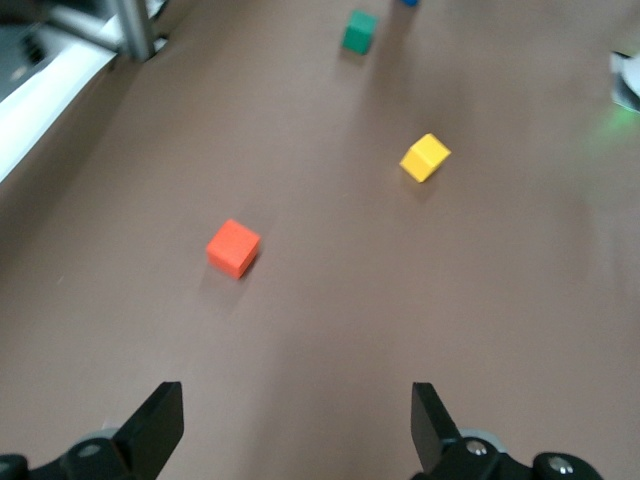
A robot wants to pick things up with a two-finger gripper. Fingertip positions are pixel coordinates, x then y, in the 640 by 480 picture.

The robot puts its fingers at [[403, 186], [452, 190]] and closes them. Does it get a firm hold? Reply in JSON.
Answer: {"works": false, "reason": "misses"}

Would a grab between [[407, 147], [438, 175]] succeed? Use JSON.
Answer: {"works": true}

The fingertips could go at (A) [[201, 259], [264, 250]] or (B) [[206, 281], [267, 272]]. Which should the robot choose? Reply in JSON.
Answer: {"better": "A", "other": "slips"}

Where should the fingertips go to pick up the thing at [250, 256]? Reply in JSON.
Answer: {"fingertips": [[201, 248], [265, 256]]}

